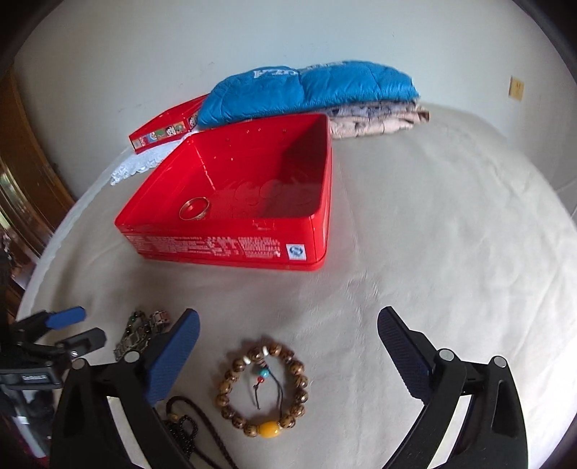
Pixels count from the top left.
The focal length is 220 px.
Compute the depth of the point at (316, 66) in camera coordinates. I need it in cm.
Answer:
38.0 centimeters from the camera.
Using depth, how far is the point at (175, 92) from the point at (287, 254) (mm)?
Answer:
Estimated: 790 millimeters.
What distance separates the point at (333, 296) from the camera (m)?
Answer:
Roughly 0.185 meters.
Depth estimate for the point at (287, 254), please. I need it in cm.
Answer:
Roughly 19.0 centimeters from the viewpoint.
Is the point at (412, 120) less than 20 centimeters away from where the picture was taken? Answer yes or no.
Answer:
No
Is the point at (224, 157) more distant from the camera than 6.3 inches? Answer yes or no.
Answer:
Yes
